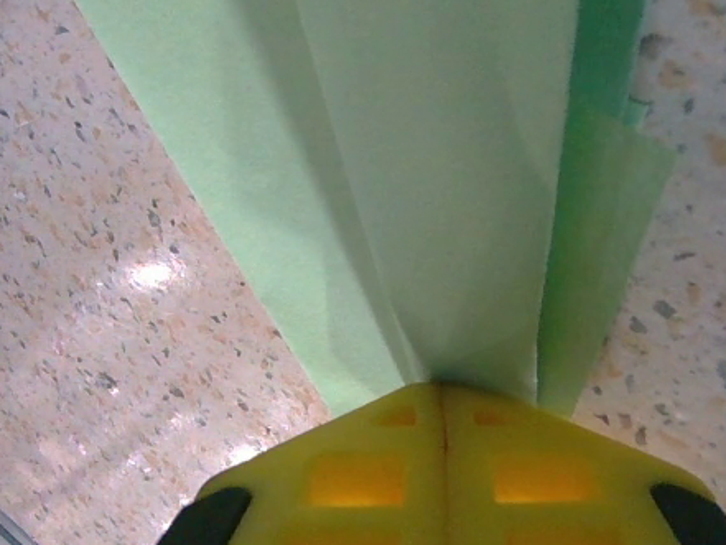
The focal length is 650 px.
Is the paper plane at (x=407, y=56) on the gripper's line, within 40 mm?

No.

